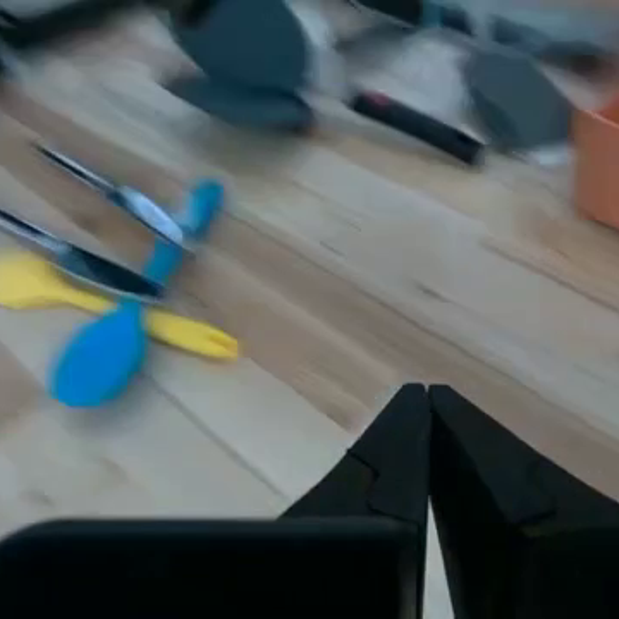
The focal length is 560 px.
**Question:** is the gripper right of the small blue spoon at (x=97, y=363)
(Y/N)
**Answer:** Y

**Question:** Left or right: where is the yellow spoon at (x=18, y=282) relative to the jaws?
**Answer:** left

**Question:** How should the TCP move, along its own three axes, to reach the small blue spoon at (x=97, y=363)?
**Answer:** left by 15.9 cm / down by 7.5 cm / forward by 17.3 cm

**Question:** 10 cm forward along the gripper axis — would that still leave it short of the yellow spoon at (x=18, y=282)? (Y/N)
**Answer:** Y

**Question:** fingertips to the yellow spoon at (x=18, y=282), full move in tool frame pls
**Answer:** left by 24.1 cm / down by 5.3 cm / forward by 24.6 cm

